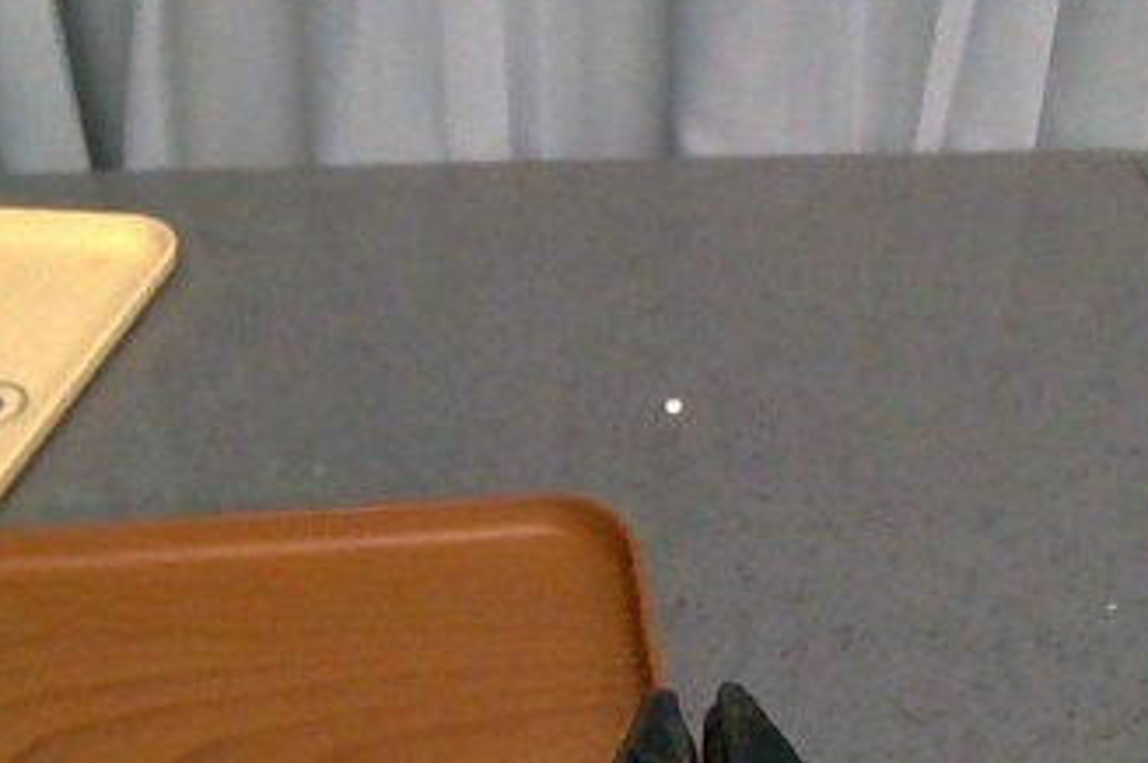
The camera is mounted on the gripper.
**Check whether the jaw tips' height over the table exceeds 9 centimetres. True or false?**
true

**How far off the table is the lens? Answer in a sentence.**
It's 30.3 centimetres up.

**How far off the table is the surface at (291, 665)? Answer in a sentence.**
Its height is 0.0 centimetres.

